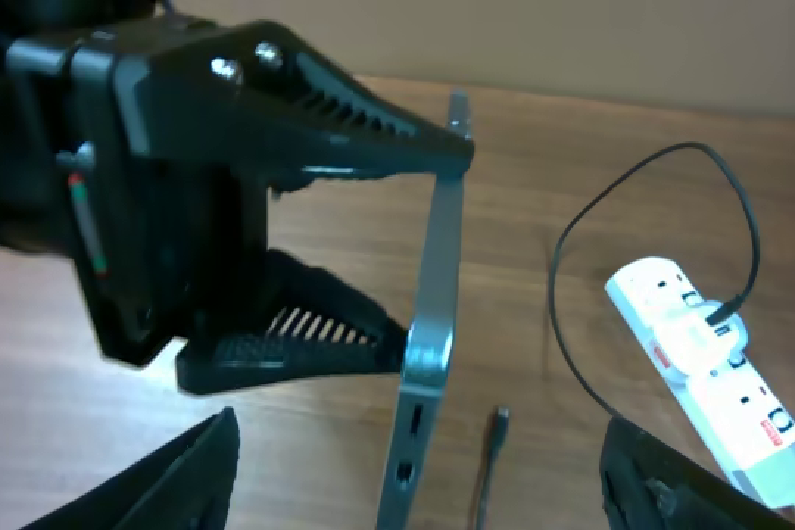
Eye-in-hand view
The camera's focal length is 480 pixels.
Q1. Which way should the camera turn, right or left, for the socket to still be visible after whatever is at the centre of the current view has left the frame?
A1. right

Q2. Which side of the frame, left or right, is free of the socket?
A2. left

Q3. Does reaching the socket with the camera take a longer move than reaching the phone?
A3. yes

